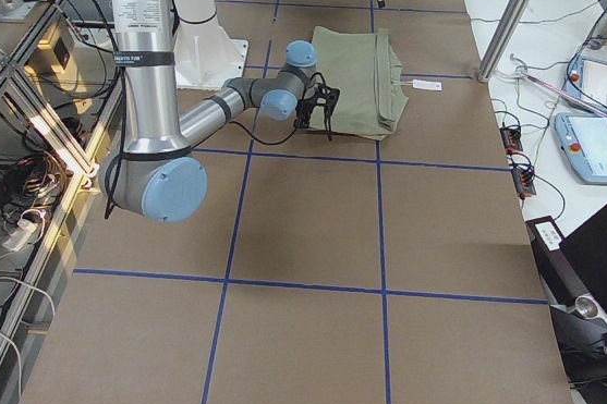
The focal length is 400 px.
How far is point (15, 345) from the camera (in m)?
1.67
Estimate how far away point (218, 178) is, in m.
1.20
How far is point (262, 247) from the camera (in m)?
1.07
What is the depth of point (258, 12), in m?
1.67
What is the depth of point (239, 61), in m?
1.46
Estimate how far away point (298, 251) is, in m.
1.06
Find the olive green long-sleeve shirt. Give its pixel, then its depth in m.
(364, 68), 1.468 m
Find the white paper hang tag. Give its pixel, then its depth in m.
(421, 84), 1.430 m
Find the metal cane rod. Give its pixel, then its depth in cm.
(524, 72), 162.2 cm
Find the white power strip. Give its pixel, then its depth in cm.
(23, 229), 185.4 cm
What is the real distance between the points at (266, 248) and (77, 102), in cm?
186.1
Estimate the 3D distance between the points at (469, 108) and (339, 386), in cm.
96.1
